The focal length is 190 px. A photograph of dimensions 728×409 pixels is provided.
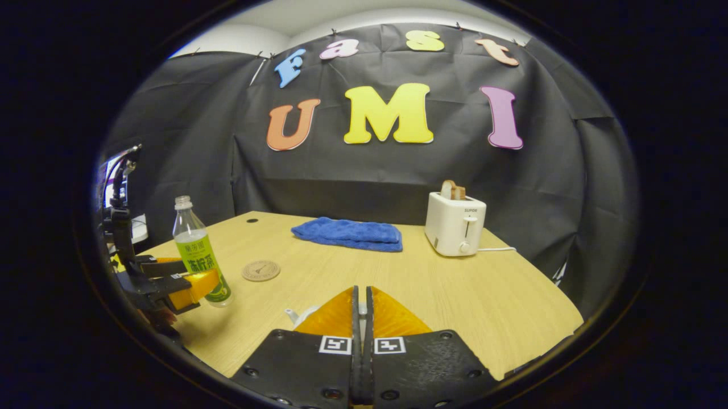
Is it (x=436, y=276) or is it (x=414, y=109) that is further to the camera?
(x=414, y=109)

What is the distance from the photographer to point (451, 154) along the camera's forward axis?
22.62 inches

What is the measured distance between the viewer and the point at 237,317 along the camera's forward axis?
0.186 m

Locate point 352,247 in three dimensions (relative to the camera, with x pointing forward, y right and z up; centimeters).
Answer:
(51.1, -3.9, -12.7)

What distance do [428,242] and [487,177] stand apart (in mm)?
358

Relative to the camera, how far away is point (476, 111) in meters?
0.487

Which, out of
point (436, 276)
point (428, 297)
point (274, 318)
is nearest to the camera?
point (274, 318)

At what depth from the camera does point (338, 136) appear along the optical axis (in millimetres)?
690

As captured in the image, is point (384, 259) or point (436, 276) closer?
point (436, 276)

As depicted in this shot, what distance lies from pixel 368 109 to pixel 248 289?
2.546 ft

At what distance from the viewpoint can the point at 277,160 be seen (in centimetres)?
78.4

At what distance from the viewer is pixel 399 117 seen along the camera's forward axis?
60.6 centimetres

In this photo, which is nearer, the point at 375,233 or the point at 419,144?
the point at 375,233

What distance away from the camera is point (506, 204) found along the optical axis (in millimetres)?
550

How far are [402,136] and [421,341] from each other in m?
0.688

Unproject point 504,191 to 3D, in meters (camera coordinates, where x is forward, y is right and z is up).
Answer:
(0.542, 0.527, 0.076)

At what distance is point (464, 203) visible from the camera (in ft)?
1.345

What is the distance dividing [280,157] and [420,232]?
2.433 feet

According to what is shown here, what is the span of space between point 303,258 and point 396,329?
0.398 metres

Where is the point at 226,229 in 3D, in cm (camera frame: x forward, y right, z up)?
(56.8, -56.9, -9.2)

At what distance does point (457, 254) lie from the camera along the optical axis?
0.428 m

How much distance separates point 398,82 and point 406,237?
0.706m

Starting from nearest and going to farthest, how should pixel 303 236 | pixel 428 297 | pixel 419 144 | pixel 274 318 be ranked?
pixel 274 318, pixel 428 297, pixel 303 236, pixel 419 144
